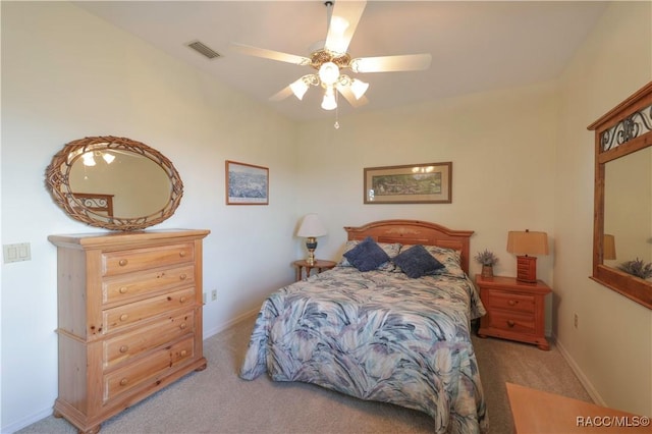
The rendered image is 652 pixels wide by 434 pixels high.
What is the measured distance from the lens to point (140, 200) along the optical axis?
241cm

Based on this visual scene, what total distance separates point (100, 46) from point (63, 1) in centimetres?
29

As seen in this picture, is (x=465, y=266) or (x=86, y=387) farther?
(x=465, y=266)

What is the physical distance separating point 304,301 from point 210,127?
215cm

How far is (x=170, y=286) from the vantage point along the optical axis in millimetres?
2230

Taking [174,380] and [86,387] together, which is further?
[174,380]

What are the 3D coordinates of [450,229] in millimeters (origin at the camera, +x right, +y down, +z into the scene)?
(1580, 161, 3621)

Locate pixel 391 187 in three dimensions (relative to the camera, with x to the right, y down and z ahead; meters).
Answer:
(0.92, -0.41, 3.99)

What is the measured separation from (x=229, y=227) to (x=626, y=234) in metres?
3.39

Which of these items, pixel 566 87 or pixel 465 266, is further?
pixel 465 266

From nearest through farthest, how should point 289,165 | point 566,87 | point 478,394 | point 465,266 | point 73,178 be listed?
1. point 478,394
2. point 73,178
3. point 566,87
4. point 465,266
5. point 289,165

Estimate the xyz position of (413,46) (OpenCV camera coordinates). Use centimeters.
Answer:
(74, -145, 243)

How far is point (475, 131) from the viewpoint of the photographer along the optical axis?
3510mm

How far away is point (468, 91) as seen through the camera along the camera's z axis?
11.2 ft

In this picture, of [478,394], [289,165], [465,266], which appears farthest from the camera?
[289,165]

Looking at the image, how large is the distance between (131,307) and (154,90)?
6.16ft

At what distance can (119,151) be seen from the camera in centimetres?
229

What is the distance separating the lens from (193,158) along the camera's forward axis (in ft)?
9.63

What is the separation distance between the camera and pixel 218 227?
3.24 metres

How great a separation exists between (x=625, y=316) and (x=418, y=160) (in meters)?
2.57

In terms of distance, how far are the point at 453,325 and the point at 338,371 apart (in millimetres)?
870

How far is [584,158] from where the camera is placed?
7.84ft

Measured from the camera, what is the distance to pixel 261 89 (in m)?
3.36
